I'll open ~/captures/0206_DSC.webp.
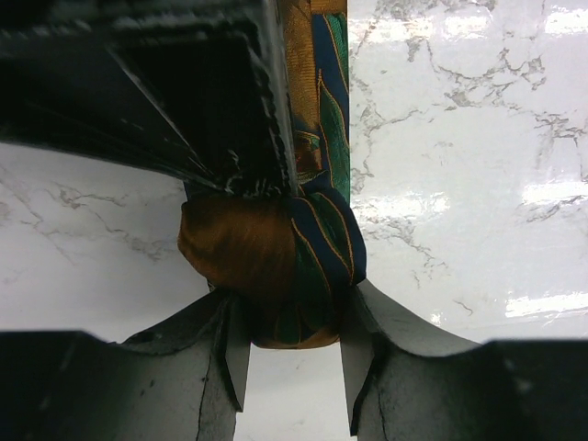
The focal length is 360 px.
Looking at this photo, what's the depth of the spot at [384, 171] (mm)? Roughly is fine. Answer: 152
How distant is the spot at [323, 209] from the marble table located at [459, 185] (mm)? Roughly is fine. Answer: 74
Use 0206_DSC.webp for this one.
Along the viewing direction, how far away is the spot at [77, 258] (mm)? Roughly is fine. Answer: 152
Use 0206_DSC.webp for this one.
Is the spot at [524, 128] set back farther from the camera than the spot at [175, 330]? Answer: yes
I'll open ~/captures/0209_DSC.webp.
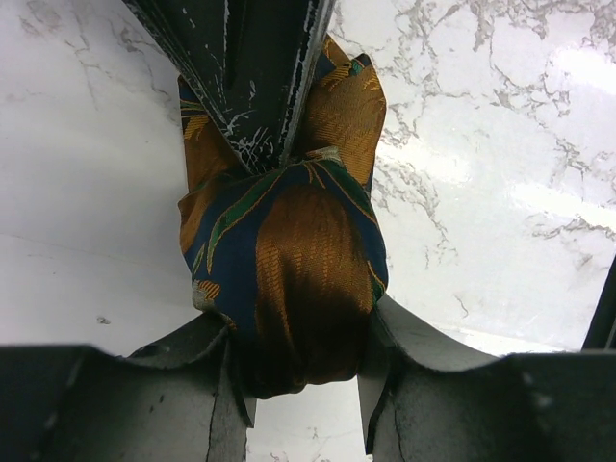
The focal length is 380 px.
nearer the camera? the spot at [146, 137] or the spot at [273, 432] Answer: spot at [146, 137]
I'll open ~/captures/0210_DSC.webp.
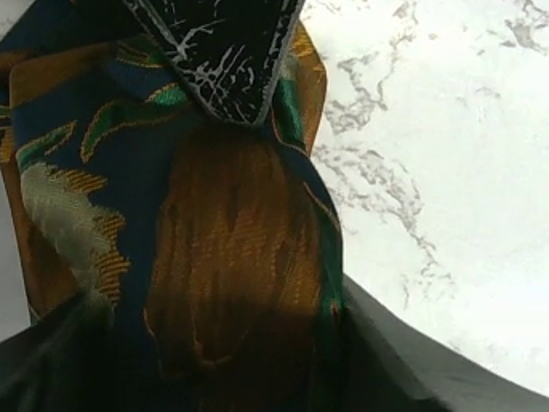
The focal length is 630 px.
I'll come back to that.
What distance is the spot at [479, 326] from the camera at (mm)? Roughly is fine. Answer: 204
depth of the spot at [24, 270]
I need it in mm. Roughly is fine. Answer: 155
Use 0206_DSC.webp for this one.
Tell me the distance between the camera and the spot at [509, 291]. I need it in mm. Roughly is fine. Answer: 179
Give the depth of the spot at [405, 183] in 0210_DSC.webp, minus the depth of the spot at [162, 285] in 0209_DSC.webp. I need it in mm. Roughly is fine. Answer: 28
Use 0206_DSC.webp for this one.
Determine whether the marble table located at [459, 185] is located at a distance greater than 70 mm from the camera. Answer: yes
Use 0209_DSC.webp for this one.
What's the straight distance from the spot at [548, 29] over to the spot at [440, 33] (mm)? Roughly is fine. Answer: 55
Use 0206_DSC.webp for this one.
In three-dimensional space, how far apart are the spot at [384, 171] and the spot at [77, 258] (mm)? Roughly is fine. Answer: 135
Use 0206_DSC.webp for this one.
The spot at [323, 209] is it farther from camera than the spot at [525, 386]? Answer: yes
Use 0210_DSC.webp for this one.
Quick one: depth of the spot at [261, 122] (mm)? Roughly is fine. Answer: 124
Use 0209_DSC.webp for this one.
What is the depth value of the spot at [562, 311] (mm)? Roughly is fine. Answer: 197
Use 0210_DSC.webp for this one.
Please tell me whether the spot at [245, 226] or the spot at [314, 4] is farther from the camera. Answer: spot at [314, 4]
